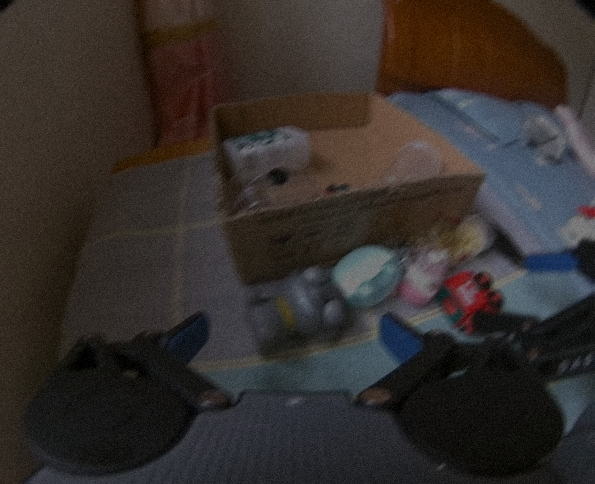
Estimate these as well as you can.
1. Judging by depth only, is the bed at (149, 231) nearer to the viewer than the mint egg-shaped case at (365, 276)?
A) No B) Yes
A) No
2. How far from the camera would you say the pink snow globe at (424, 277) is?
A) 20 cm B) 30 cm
A) 20 cm
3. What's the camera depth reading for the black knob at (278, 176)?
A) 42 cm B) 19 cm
B) 19 cm
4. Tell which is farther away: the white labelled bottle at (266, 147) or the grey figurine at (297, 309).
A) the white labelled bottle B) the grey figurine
A) the white labelled bottle
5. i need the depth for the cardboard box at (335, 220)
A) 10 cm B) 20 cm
B) 20 cm
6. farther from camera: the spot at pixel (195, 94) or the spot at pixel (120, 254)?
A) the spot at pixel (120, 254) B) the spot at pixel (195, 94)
B) the spot at pixel (195, 94)
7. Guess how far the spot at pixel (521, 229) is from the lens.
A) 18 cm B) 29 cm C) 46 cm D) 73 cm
B) 29 cm
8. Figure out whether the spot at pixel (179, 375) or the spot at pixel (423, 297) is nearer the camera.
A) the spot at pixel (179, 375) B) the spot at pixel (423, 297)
A) the spot at pixel (179, 375)
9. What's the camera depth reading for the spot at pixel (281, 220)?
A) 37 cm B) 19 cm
B) 19 cm
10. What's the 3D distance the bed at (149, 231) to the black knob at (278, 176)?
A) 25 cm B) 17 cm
B) 17 cm
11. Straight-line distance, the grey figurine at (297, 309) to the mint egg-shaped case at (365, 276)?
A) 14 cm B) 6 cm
B) 6 cm
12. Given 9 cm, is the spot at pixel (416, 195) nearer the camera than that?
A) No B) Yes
A) No
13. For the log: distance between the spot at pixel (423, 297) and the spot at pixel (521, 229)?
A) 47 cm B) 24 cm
B) 24 cm
